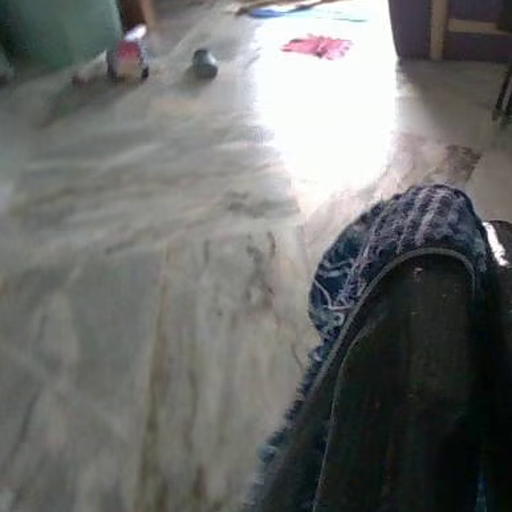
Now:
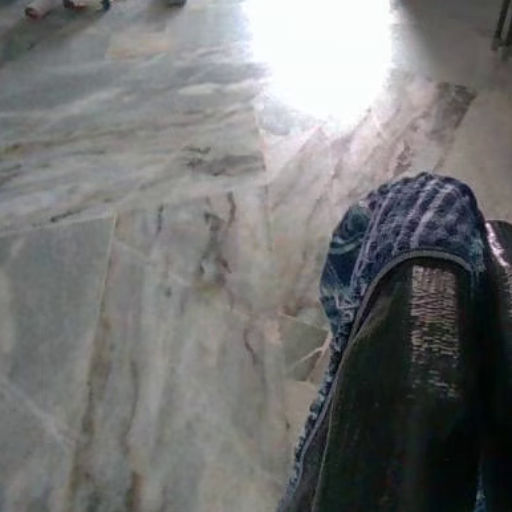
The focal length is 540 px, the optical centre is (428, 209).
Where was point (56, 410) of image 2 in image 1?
[121, 413]
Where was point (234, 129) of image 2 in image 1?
[268, 179]
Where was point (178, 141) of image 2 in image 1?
[218, 188]
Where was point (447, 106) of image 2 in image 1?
[457, 164]
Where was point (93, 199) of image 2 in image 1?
[144, 235]
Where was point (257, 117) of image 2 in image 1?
[289, 170]
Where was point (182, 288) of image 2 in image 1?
[232, 310]
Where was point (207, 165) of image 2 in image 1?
[246, 208]
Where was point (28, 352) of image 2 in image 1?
[91, 363]
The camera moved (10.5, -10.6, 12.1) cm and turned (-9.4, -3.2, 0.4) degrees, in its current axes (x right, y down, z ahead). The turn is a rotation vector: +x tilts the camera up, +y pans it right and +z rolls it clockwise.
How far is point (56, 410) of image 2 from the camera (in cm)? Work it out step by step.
Match in image 1: (121, 413)
Lens distortion: small
With the camera's turn undone = (121, 413) rotated by (9.4, 3.2, -0.4) degrees = (174, 314)
Shift in x = 174 − 56 = 118 px
Pixels from centre = 174 − 428 = -254 px
Depth = (focal length × move right − pixels from centre × move ahead) ÷ shift = (540 × 10.5 − (-254) × 12.1) ÷ 118 = (5670 − (-3073.4)) ÷ 118 = 8743.4 ÷ 118 = 74.1 cm
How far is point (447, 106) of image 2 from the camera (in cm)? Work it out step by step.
Match in image 1: (457, 164)
Lens distortion: small
With the camera's turn undone = (457, 164) rotated by (9.4, 3.2, -0.4) degrees = (488, 72)
Shift in x = 488 − 447 = 41 px
Pixels from centre = 488 − 428 = 60 px
Depth = (focal length × move right − pixels from centre × move ahead) ÷ shift = (540 × 10.5 − 60 × 12.1) ÷ 41 = (5670 − 726) ÷ 41 = 4944 ÷ 41 = 120.6 cm
